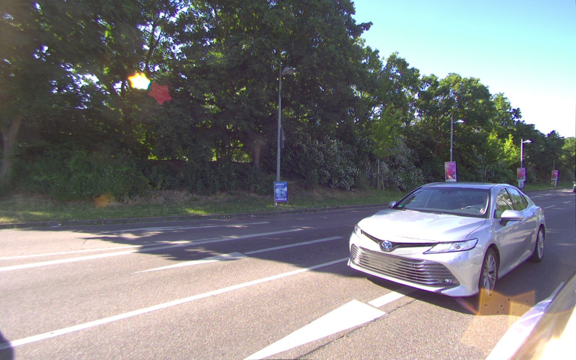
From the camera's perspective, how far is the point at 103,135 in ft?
50.9

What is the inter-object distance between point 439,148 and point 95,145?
107 ft

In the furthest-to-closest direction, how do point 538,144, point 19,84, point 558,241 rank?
point 538,144
point 19,84
point 558,241

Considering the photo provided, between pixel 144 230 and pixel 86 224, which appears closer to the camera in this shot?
pixel 144 230

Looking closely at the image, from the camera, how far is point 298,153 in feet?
64.9

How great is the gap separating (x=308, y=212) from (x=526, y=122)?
178 feet

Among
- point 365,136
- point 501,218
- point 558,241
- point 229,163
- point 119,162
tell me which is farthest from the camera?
point 365,136

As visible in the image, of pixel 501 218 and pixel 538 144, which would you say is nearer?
pixel 501 218

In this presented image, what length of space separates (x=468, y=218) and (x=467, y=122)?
29.3 meters

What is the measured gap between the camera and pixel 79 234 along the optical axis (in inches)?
298

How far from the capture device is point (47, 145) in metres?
13.0

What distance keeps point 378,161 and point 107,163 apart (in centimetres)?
2100

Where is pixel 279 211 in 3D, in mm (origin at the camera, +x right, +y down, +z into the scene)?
(-206, 1402, 12617)

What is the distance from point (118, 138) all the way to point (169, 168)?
13.0ft

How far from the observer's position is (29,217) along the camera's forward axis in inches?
350

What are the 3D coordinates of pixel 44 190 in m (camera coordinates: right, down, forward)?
(-9.05, 0.50, 11.26)

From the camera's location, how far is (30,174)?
11.7 metres

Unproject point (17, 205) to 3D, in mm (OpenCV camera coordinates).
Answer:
(-9197, 970, 10267)

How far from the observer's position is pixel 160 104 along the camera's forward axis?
11727 millimetres

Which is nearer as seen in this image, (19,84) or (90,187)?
(19,84)

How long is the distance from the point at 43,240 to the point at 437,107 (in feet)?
99.7

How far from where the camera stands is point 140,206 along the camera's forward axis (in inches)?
458

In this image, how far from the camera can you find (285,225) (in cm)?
939
